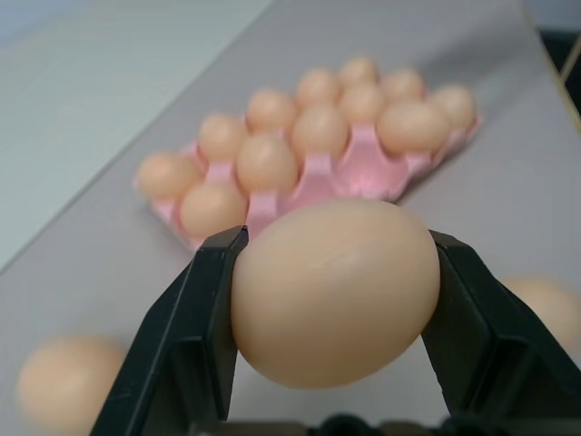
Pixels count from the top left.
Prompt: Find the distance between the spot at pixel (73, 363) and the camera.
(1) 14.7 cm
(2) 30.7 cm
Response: (1) 14.7 cm

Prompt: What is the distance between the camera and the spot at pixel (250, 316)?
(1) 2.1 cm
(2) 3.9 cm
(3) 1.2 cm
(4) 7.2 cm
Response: (4) 7.2 cm

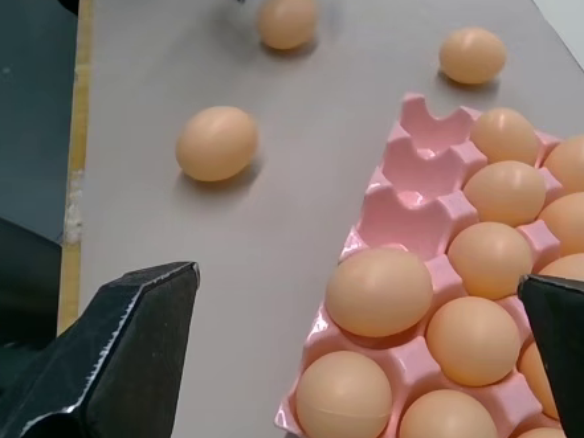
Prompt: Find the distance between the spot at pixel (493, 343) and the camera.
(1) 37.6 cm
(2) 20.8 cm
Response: (2) 20.8 cm

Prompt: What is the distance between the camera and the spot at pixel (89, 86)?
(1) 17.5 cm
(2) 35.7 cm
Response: (2) 35.7 cm

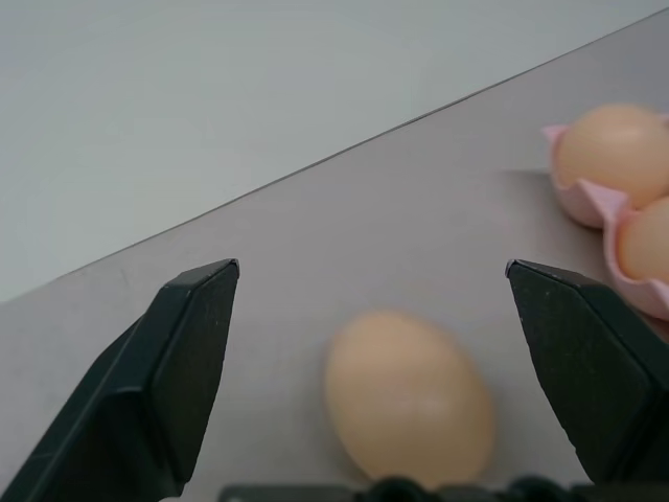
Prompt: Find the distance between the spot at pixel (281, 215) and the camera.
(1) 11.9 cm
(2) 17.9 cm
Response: (2) 17.9 cm

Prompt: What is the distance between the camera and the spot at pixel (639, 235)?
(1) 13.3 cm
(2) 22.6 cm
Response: (1) 13.3 cm

